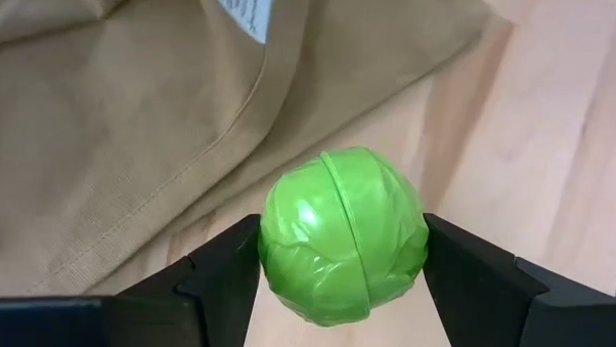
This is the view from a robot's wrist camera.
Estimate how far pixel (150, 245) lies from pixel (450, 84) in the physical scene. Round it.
~15 centimeters

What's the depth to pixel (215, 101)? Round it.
~13 centimeters

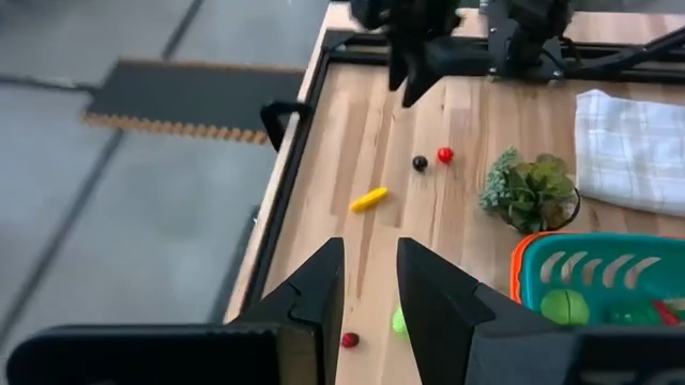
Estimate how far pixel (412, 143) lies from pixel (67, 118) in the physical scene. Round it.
~213 centimeters

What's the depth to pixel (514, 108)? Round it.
~61 centimeters

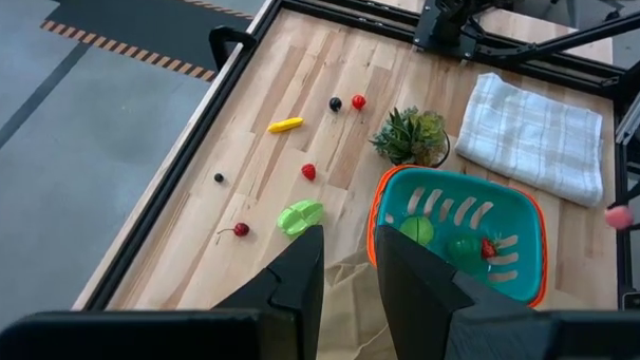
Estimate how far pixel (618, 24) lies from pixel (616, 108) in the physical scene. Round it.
~19 centimeters

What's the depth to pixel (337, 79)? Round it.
~69 centimeters

